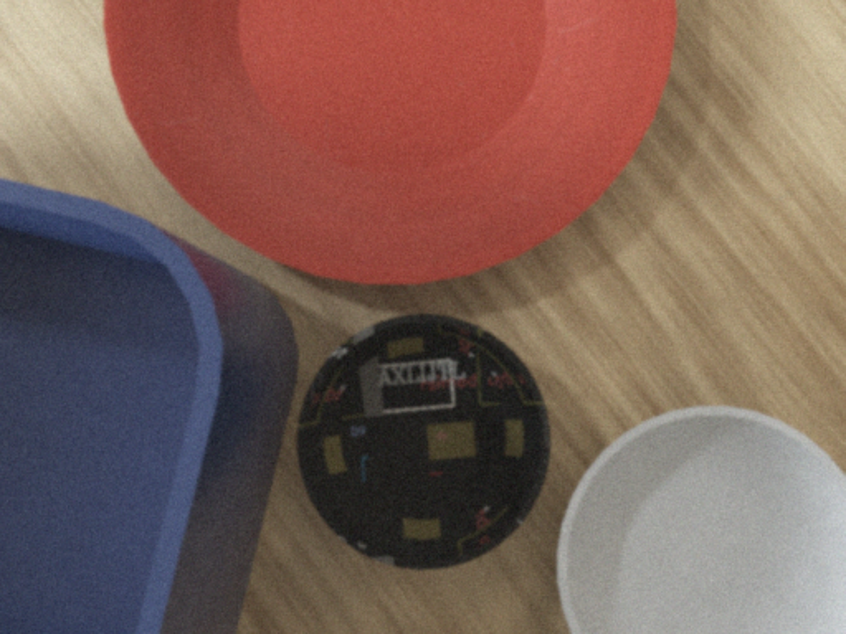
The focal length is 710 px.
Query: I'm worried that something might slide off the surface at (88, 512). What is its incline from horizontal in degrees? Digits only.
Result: 0
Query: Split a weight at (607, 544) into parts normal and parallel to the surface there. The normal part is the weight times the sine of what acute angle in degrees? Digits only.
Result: 70
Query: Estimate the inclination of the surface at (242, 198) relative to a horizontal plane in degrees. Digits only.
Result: 23
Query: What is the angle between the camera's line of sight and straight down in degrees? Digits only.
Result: 4
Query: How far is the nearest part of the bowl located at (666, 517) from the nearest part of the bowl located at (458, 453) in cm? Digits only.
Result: 1
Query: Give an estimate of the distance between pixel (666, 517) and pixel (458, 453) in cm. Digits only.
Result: 8
